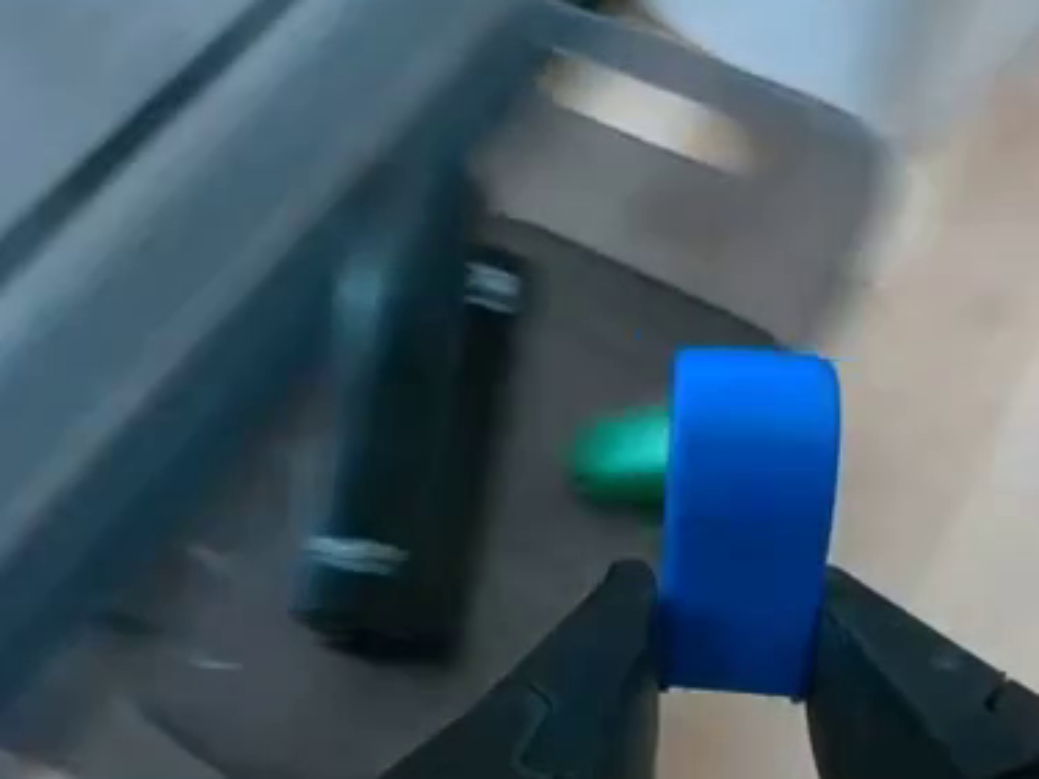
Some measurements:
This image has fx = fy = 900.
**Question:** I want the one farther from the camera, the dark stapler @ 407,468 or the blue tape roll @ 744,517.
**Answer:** The dark stapler

